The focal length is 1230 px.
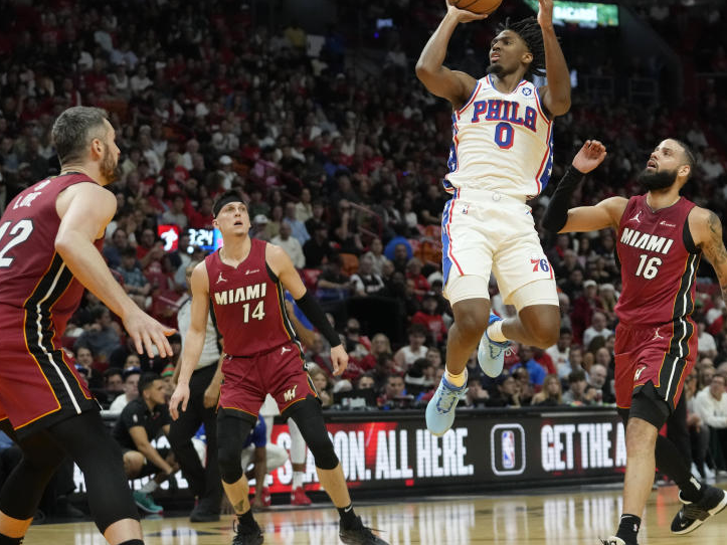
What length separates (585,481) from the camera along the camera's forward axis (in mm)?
15163

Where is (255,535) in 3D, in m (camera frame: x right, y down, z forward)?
(-0.66, 1.61, 7.57)

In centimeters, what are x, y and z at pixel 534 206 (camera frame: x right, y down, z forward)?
(300, -116, 2158)

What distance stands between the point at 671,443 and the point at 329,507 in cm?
588

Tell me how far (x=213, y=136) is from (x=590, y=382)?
23.1 ft

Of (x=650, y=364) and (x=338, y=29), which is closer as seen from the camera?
(x=650, y=364)

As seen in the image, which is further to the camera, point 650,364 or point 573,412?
point 573,412

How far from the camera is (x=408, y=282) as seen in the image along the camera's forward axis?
17.1m

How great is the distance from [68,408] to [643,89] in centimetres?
2739

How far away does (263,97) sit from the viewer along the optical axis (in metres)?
21.3

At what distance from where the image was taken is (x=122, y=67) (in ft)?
63.5

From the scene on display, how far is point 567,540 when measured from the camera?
7988 mm

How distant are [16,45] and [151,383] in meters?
8.87

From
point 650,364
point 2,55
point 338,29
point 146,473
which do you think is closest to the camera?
point 650,364

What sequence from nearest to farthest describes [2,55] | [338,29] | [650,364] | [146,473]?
[650,364] < [146,473] < [2,55] < [338,29]

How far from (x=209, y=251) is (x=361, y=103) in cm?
872

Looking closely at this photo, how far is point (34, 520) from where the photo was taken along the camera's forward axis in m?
11.0

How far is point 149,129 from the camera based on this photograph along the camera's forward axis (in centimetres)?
1735

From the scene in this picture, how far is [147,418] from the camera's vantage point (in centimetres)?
1171

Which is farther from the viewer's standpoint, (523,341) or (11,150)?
(11,150)

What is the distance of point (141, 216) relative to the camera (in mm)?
15494

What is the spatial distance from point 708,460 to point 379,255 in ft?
17.7

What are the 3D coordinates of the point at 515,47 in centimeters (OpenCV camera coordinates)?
(88, -130, 712)
